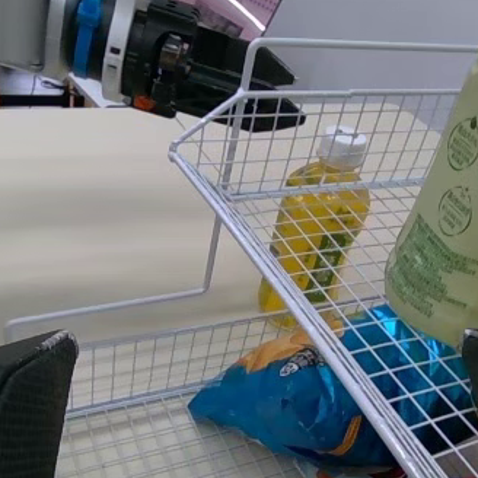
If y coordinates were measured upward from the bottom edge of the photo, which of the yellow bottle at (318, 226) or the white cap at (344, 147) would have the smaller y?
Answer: the yellow bottle
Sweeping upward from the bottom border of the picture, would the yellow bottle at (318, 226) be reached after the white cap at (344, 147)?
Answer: no
